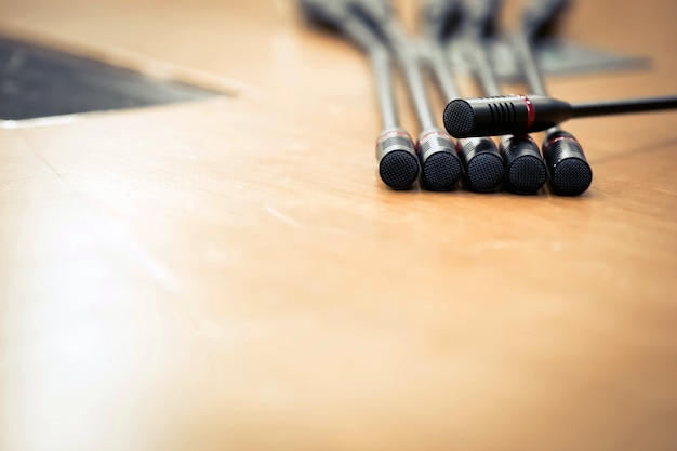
Width-wise, the microphone mesh grille located at <527, 174> comes in at 0.7 inches.
Along its longest axis, the black microphone head located at <503, 115> measures 2.1 inches.
The real-world distance between the black microphone head located at <503, 115> and the microphone mesh grille located at <527, 174> is approximately 1.1 inches.
The breadth of the black microphone head located at <503, 115> is about 0.6 inches.
